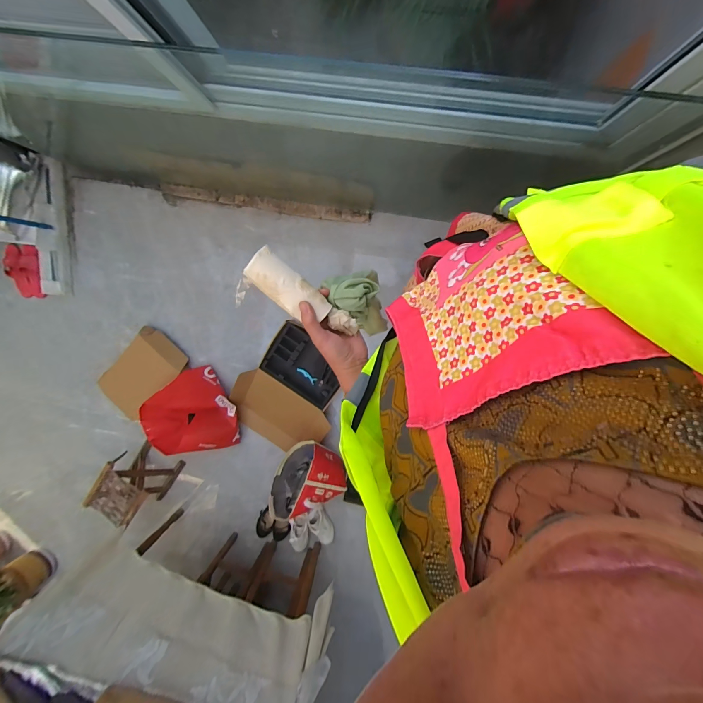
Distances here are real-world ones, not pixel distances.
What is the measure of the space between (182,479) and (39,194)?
4.876ft

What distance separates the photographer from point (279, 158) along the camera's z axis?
1288mm

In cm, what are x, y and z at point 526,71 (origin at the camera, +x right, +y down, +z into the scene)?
(75.1, -120.5, 141.6)

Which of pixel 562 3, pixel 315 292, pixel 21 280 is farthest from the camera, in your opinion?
pixel 21 280

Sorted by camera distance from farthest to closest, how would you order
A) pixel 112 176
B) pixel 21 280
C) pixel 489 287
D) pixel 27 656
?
pixel 21 280 → pixel 112 176 → pixel 27 656 → pixel 489 287

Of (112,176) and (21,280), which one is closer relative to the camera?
(112,176)

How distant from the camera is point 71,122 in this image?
4.451 ft

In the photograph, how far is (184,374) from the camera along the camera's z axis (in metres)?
1.517

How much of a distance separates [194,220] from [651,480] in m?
1.788

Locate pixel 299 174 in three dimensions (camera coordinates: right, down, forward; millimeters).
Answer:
(-207, -709, 1321)

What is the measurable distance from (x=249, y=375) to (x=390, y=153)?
1096mm

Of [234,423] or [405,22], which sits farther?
[234,423]

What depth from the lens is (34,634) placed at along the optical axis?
0.980 m

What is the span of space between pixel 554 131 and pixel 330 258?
975 millimetres

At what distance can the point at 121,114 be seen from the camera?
1.326m

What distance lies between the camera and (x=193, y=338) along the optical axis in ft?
5.185

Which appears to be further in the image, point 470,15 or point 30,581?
point 30,581

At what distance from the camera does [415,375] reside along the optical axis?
12.27 inches

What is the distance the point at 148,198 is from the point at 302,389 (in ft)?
3.783

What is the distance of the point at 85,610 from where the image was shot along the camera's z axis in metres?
1.087

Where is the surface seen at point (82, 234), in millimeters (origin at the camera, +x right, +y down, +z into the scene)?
(-1297, -563, 1585)

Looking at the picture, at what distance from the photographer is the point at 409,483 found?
0.289 metres

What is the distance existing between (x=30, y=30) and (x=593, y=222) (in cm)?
196.8
